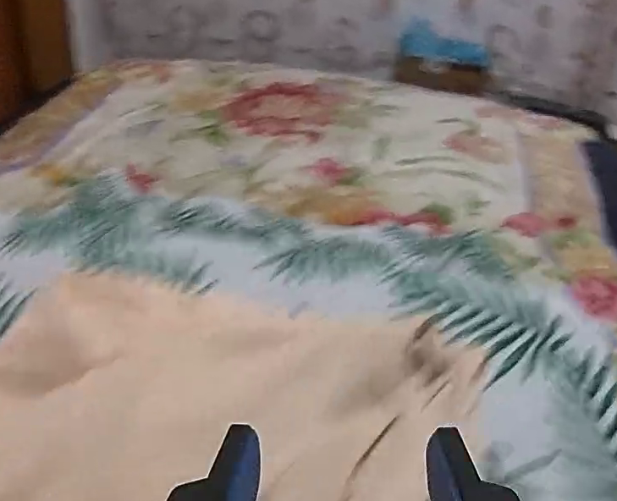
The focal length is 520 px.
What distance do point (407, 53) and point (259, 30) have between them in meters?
0.61

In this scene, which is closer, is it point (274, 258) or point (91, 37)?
point (274, 258)

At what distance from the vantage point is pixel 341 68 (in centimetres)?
198.3

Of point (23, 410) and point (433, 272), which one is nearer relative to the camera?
point (23, 410)

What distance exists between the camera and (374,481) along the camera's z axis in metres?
0.19

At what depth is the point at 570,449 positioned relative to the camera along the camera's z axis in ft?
0.70

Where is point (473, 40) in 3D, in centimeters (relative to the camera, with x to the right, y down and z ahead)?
(60.2, -80.3, 178.1)

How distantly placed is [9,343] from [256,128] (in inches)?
35.27

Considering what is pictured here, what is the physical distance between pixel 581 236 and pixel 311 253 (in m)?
0.68

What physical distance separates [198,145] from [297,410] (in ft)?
2.89

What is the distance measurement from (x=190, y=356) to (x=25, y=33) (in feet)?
4.41

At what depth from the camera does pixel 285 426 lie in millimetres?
214

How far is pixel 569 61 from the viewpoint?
1708mm

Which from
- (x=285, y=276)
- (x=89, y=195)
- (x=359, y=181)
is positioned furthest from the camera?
(x=359, y=181)

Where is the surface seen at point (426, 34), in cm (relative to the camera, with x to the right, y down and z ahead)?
(42.2, -80.8, 177.9)

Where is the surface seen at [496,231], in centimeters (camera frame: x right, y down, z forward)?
(30.7, -3.5, 81.8)

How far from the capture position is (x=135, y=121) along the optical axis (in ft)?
3.65

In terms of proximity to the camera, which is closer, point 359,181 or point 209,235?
point 209,235

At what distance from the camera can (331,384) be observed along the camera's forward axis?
0.23 m

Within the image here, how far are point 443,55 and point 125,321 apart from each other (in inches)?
67.39

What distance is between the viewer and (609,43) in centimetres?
161.6

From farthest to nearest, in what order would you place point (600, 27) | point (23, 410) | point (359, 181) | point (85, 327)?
1. point (600, 27)
2. point (359, 181)
3. point (85, 327)
4. point (23, 410)

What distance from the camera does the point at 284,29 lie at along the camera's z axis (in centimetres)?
193.0
